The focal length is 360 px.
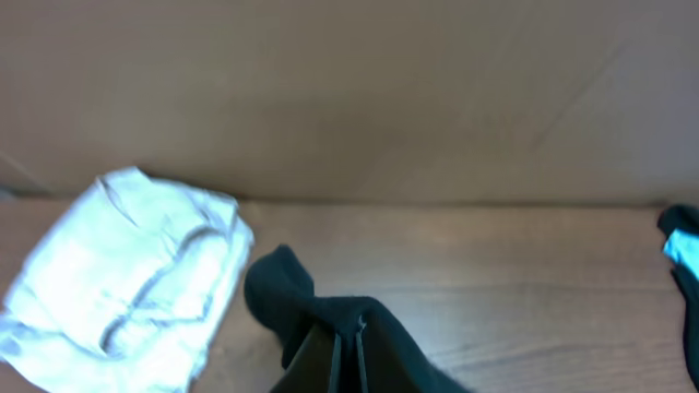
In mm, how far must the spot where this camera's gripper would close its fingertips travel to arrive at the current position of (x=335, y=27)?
326

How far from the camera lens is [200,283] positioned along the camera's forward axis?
0.488 metres

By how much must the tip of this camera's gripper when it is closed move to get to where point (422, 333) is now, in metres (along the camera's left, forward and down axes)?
(-0.110, 0.449, 0.176)

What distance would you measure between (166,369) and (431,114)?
1.517ft

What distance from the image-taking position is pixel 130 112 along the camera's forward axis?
458mm

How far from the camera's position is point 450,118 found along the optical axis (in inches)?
18.42

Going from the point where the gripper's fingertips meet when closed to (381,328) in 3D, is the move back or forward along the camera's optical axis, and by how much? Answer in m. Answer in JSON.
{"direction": "back", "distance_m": 0.017}

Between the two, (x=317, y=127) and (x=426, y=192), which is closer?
(x=317, y=127)

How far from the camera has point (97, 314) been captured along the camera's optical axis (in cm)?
44.4

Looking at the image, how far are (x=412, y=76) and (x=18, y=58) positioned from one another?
43.7cm

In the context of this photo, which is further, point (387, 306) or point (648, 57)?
point (387, 306)

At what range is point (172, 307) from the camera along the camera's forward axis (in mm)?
468

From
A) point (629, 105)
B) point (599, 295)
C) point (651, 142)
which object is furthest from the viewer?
point (599, 295)

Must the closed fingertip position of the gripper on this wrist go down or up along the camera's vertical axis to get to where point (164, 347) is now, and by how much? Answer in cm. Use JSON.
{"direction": "down", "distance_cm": 15.9}

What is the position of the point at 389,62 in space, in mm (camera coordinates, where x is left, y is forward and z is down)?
(-42, 388, -148)

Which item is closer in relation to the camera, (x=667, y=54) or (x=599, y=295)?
(x=667, y=54)

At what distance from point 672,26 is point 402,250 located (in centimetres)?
44.4

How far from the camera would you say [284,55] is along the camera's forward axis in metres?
0.380

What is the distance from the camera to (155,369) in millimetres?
431

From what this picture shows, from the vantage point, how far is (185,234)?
0.481 metres

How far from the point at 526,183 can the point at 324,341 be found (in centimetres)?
64.1

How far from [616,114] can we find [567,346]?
353 millimetres

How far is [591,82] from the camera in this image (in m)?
0.418

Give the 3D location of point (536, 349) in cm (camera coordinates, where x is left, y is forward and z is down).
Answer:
(-28.6, 54.1, 23.5)

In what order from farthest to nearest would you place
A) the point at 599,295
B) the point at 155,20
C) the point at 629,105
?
1. the point at 599,295
2. the point at 629,105
3. the point at 155,20

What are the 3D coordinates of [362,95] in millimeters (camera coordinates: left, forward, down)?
(-14, 431, -124)

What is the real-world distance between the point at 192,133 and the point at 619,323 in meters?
0.729
